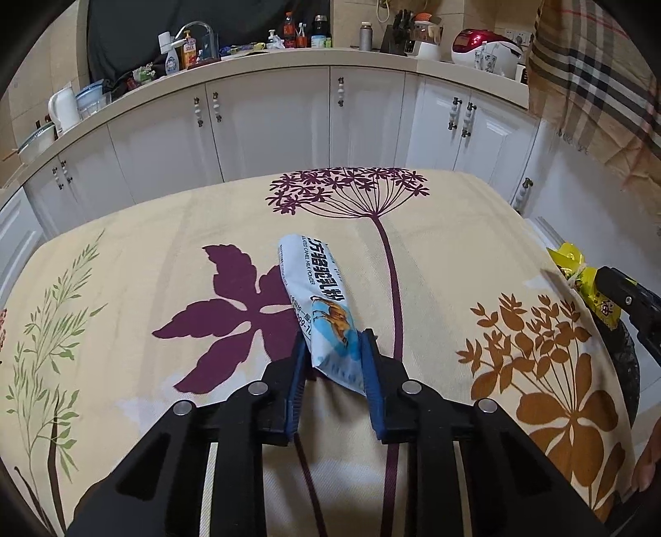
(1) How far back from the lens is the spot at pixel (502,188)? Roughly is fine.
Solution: Maybe 55 cm.
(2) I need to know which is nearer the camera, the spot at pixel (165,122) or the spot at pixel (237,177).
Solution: Pretty sure it's the spot at pixel (165,122).
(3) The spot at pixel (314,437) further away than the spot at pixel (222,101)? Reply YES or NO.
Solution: NO
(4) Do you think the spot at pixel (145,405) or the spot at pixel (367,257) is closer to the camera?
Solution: I'd say the spot at pixel (145,405).
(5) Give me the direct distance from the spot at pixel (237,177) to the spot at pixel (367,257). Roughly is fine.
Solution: My estimate is 92 cm.
